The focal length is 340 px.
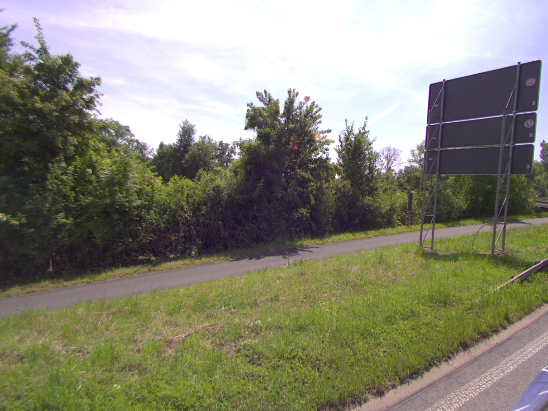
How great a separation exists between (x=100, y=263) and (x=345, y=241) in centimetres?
905

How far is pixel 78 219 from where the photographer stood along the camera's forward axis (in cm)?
1138

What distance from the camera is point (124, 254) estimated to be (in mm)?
11493

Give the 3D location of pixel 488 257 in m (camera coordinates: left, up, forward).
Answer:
(-4.95, -1.14, 7.77)

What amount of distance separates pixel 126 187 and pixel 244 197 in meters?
4.42

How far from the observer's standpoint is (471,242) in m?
11.1

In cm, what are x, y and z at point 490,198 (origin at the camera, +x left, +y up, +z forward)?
(-1574, 49, 2447)

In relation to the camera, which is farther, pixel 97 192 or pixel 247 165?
pixel 247 165

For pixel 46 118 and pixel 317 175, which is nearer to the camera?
pixel 46 118

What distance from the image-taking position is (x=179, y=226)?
12.1 meters

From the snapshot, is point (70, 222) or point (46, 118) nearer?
point (70, 222)

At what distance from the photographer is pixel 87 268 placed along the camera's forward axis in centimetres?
1040

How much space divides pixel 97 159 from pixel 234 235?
6058 millimetres

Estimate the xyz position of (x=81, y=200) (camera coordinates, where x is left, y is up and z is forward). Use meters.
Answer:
(6.00, 0.14, 10.68)

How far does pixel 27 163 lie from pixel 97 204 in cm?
311

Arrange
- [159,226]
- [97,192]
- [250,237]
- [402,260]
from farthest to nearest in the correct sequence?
[250,237], [159,226], [97,192], [402,260]

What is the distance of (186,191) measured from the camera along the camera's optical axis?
1219 cm

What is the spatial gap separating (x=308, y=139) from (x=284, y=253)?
5326 millimetres

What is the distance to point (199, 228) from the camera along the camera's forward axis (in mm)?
12560

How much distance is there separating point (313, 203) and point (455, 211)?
40.4 feet

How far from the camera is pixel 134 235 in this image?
11.8 metres

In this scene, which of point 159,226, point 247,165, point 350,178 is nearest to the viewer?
point 159,226

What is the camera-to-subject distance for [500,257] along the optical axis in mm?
7785
